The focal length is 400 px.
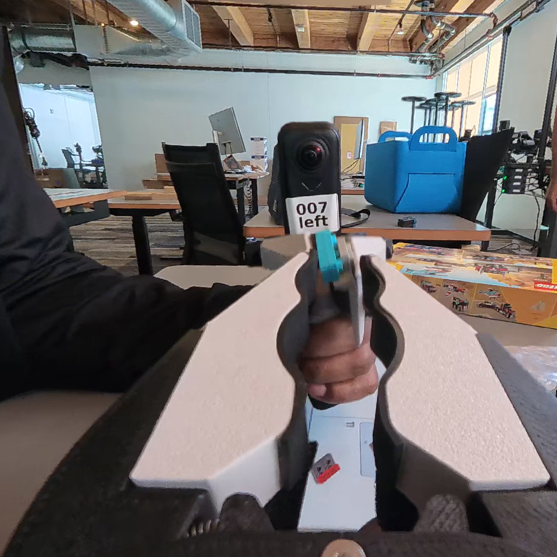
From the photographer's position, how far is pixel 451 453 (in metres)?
0.063

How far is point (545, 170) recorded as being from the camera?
2336 mm

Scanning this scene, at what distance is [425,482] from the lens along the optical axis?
0.064 meters

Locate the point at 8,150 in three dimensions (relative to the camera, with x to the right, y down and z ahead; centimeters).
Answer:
(-21.1, -10.1, 37.0)

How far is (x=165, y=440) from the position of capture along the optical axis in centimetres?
7.3

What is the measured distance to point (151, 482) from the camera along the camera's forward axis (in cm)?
6.6

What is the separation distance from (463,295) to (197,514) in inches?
19.09

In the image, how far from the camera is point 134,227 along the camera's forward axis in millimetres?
2902

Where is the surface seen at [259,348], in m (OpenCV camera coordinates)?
(-0.003, 0.016, 0.091)

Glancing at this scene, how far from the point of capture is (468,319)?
46.7 cm

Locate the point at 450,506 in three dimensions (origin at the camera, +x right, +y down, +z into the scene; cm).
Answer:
(2.6, 3.5, 5.5)

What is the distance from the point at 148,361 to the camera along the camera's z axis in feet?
1.140

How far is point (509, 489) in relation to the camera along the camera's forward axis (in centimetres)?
5.7
